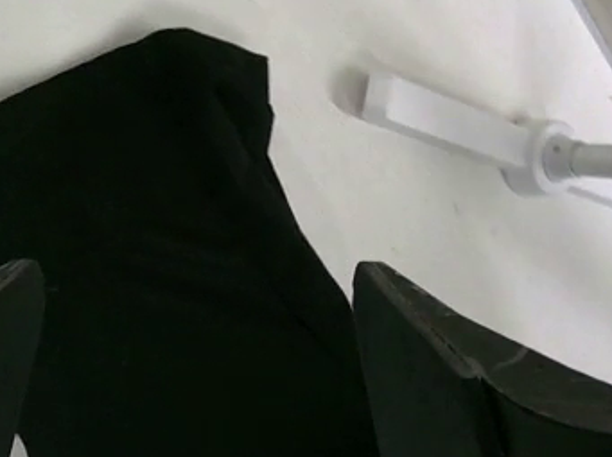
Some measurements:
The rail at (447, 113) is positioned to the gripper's right.
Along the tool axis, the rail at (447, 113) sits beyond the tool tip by 26.0 cm.
